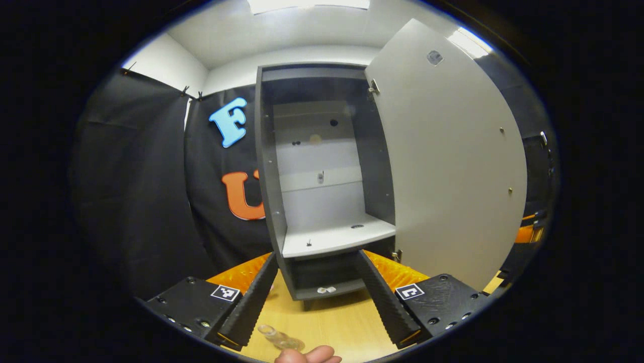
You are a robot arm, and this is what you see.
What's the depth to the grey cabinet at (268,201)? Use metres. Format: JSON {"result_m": 0.335}
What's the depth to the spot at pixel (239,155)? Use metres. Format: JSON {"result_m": 0.791}
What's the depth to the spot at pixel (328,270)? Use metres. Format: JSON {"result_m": 0.439}
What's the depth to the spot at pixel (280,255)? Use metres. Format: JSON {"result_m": 0.319}
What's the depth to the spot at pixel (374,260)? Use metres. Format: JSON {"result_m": 0.119}
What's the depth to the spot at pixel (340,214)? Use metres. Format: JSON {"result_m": 0.594}
